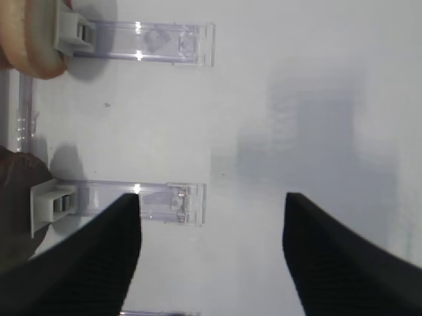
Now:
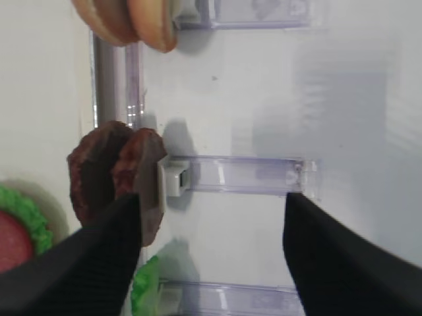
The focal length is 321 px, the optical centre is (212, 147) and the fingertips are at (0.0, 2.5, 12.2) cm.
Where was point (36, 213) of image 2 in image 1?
out of view
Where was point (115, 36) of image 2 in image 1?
out of view
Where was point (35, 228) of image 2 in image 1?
out of view
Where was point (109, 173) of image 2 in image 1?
out of view
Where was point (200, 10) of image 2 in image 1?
[94, 39]
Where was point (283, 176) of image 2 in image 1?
[169, 202]
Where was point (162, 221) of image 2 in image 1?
[39, 247]
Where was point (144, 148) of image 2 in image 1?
[9, 173]
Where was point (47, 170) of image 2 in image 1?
out of view
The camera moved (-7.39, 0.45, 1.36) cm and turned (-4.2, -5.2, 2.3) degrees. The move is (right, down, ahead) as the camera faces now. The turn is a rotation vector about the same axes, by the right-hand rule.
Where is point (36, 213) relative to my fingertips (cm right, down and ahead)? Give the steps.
In image 1: out of view, so can't triangulate
Estimated depth ≈ 30.0 cm
Right of the camera ≈ -16.3 cm
Down from the camera ≈ 6.1 cm
From the fingertips = (right, down, depth) - fingertips = (-16.3, 6.1, 30.0) - (0.0, 2.5, 12.2) = (-16.3, 3.6, 17.8) cm
Between the fingers? no
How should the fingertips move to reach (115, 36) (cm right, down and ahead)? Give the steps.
In image 1: out of view, so can't triangulate
Estimated depth ≈ 22.1 cm
Right of the camera = (x - centre x) × depth / focal length = (115 - 212) × 22.1 / 321 = -6.7 cm
Down from the camera = (y - centre y) × depth / focal length = (36 - 147) × 22.1 / 321 = -7.6 cm
From the fingertips = (right, down, depth) - fingertips = (-6.7, -7.6, 22.1) - (0.0, 2.5, 12.2) = (-6.7, -10.1, 9.9) cm
Between the fingers? no
